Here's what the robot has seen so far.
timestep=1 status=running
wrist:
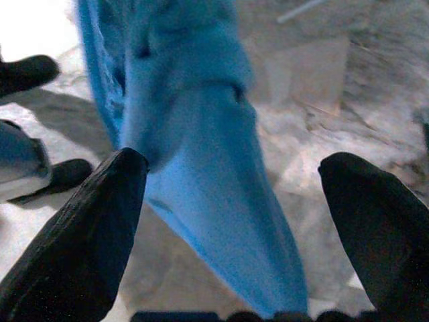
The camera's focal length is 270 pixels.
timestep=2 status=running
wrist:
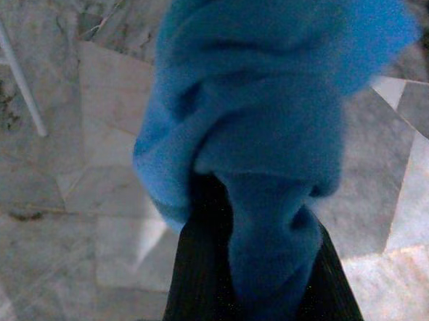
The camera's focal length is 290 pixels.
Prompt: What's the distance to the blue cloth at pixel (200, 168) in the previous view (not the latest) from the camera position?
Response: Roughly 0.093 meters

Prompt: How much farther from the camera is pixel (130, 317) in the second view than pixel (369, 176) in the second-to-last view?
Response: 0.531 meters

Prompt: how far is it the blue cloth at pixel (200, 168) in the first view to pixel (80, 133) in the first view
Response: Roughly 0.682 meters

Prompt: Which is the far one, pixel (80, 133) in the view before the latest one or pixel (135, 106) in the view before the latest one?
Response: Pixel (80, 133) in the view before the latest one

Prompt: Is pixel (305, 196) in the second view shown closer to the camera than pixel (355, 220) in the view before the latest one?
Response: Yes

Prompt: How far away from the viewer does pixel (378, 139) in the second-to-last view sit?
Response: Roughly 0.987 meters

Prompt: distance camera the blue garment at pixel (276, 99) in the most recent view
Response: Roughly 0.059 meters

